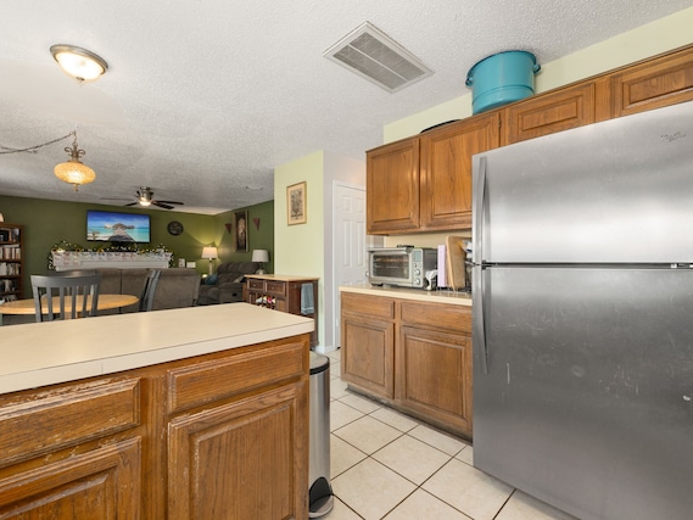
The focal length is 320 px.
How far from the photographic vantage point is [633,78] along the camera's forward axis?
151 cm

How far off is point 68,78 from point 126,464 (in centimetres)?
275

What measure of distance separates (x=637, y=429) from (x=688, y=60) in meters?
1.61

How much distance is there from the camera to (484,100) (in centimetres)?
205

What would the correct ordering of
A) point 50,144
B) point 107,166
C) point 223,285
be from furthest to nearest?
point 223,285 → point 107,166 → point 50,144

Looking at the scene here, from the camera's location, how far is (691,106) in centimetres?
104

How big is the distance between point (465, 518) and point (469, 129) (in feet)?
7.16

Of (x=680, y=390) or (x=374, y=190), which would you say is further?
(x=374, y=190)

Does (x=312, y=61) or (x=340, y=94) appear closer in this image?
(x=312, y=61)

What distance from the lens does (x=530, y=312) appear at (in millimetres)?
1351

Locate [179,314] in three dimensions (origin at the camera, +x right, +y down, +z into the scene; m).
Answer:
(-0.66, 0.22, 1.28)

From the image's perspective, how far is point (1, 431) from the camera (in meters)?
0.65

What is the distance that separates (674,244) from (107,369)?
68.7 inches

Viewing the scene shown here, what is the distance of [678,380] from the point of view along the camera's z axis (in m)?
1.04

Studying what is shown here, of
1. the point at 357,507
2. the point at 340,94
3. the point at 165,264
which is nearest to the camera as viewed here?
the point at 357,507

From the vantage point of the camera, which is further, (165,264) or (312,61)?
(165,264)

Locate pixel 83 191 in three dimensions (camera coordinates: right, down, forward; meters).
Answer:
(-5.14, -1.34, 6.37)

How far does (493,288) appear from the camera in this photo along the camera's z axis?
146cm

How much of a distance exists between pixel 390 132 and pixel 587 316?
251 cm

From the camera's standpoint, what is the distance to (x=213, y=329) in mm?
1017

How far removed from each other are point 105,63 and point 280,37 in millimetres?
1226

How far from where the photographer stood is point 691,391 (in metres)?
1.02

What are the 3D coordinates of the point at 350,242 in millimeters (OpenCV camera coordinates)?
(60, -227, 4200)
